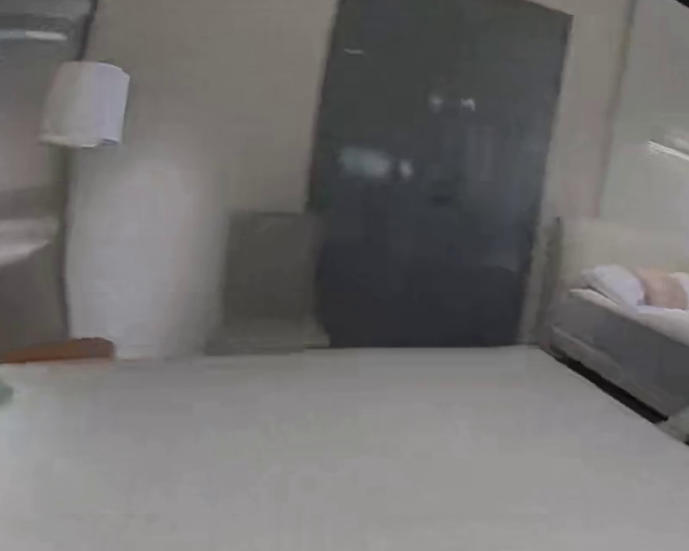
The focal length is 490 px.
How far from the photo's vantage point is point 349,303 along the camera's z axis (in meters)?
2.941

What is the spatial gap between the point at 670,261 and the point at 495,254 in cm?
126.6

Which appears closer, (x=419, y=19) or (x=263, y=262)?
(x=263, y=262)

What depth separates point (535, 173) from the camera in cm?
297.1

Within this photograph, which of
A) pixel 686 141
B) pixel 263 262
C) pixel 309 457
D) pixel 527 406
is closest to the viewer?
pixel 309 457

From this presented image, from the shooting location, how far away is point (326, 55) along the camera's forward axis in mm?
2695

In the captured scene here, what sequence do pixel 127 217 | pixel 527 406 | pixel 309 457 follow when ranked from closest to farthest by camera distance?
pixel 309 457, pixel 527 406, pixel 127 217

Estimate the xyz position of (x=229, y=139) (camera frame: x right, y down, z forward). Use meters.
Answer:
(-0.654, -0.741, 2.684)

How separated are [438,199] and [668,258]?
5.437 feet

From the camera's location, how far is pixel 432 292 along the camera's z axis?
9.894ft

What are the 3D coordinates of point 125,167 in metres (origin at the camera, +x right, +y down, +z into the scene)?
(-1.218, -0.622, 2.601)

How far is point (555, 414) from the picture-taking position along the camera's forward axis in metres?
0.925

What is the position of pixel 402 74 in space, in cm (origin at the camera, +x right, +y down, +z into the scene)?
(25.7, -117.0, 277.0)

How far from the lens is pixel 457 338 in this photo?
3098 millimetres

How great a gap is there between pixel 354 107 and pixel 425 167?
543 millimetres

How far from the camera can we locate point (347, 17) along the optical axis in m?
2.672

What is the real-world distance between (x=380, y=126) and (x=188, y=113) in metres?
1.066

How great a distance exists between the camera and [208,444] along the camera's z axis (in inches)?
31.81

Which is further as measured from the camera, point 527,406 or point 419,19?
point 419,19

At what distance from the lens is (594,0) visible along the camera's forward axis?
9.194 ft

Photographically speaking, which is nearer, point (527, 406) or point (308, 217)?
point (527, 406)

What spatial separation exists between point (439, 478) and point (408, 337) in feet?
7.771

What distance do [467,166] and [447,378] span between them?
204.5 centimetres
